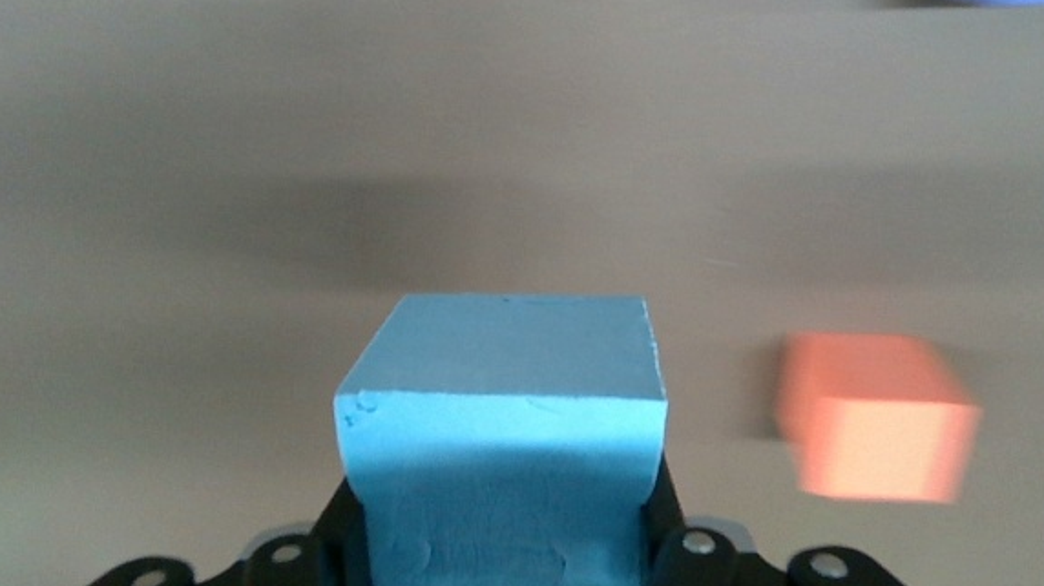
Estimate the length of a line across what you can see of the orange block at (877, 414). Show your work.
Actual span: about 8.4 cm
Edges: (875, 499), (880, 335)
Apparent span = sqrt((880 - 875)^2 + (499 - 335)^2) = 164 px
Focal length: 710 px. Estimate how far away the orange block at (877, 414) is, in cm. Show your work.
Depth = focal length * actual span / apparent span = 710 * 8.4 / 164 = 36.4 cm
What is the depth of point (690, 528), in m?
0.118
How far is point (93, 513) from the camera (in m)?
0.463
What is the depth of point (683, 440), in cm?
41.6
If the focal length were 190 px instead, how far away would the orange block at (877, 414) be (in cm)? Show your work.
Depth = focal length * actual span / apparent span = 190 * 8.4 / 164 = 9.7 cm
